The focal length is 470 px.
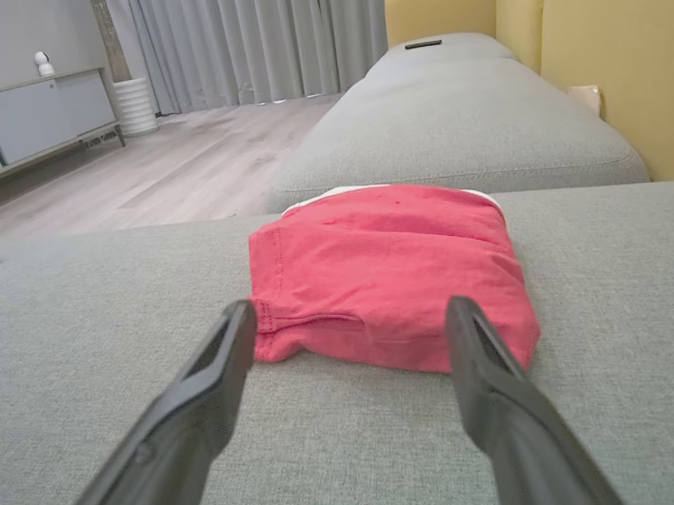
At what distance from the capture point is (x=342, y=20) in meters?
3.678

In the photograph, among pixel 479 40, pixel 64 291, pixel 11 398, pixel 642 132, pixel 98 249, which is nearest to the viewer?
pixel 11 398

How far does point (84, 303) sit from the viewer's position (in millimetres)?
366

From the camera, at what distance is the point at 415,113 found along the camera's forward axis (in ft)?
2.822

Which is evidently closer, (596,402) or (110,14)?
(596,402)

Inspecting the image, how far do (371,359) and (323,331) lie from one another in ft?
0.097

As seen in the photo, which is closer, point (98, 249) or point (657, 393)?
point (657, 393)

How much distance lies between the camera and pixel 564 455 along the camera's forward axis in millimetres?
66

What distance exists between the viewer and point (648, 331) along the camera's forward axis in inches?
9.46

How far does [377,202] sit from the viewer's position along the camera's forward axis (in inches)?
12.58

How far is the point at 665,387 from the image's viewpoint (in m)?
0.208

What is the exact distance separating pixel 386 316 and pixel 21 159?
2.739 m

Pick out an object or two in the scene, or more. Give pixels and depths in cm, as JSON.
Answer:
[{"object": "folded red garment", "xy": [390, 267], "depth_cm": 24.8}]

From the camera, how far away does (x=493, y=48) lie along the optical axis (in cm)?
179.5

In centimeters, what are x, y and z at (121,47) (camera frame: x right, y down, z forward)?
(-154.8, -147.7, 343.2)

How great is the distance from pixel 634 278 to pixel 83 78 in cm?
326.0

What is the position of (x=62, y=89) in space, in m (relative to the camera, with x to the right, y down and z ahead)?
(-1.546, -0.916, 2.677)

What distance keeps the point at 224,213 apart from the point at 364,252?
1.502 meters
